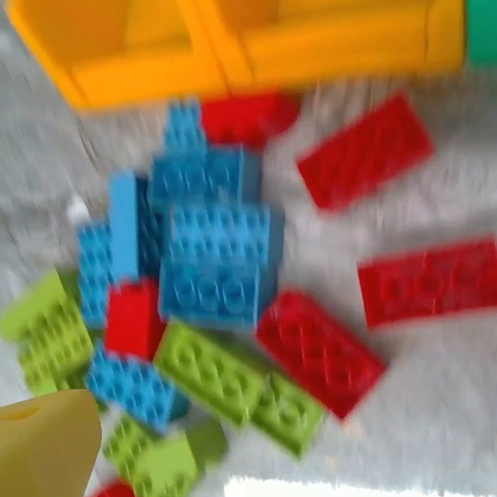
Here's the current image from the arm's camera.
Prompt: If the picture were rotated 270 degrees clockwise, would the blue brick seen at [217, 174] appear above or below the light blue lego seen at [95, 256]?
1) above 2) below
Response: 1

Prompt: Suppose the light blue lego seen at [95, 256] stays put and the blue brick seen at [217, 174] gets nudged away from it. Seen from the camera, does the blue brick seen at [217, 174] slide right or left?
1) right 2) left
Response: 1

